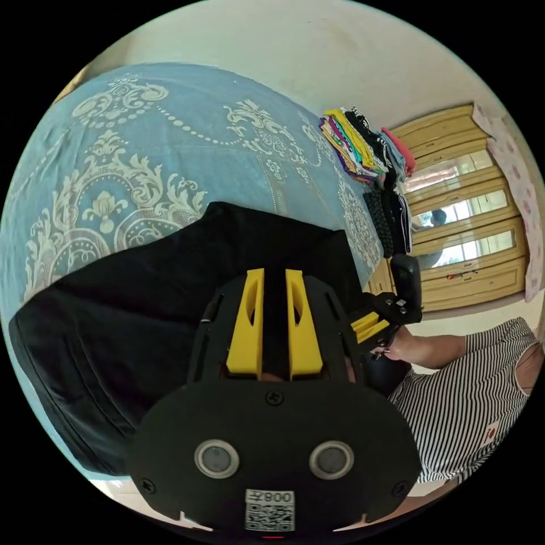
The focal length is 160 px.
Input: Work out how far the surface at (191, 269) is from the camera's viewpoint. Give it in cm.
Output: 21
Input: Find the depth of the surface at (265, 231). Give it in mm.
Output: 324
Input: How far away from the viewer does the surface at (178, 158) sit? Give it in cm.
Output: 23
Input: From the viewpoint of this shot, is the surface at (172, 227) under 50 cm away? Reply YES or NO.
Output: YES
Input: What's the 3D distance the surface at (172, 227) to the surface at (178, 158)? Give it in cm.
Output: 16
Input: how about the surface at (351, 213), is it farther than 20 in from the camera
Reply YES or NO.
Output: YES
